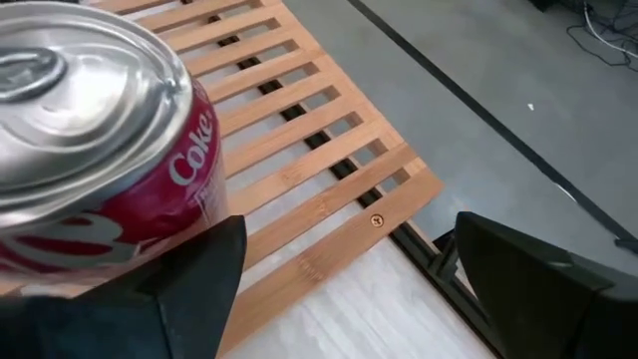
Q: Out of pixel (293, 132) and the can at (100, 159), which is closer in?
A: The can at (100, 159).
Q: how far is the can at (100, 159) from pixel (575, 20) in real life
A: Approximately 288.4 cm.
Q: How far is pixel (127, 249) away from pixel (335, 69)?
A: Approximately 21.3 cm.
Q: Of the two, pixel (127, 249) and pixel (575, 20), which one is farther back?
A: Pixel (575, 20).
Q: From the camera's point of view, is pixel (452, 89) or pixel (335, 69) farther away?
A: Pixel (452, 89).
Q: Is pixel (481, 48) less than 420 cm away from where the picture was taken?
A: Yes.
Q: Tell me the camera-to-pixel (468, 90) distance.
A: Approximately 169.2 cm.
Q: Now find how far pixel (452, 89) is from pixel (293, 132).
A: Approximately 167.5 cm.
